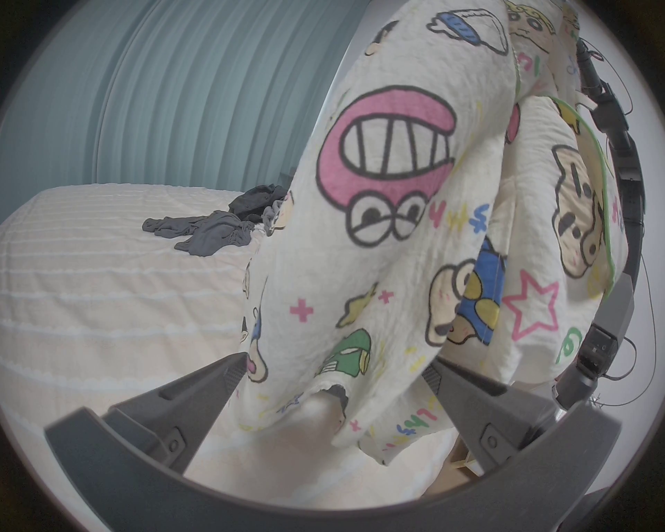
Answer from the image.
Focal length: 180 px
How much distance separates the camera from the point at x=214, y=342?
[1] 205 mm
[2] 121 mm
[1] 205 mm
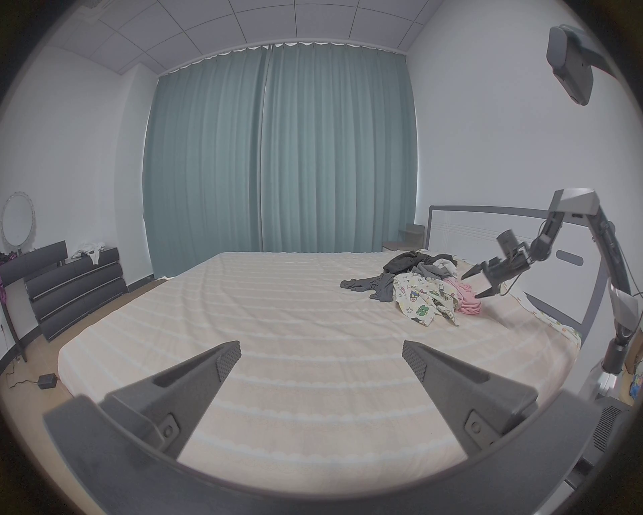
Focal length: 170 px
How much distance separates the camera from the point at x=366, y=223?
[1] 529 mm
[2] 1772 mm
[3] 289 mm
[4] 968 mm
[2] 1772 mm
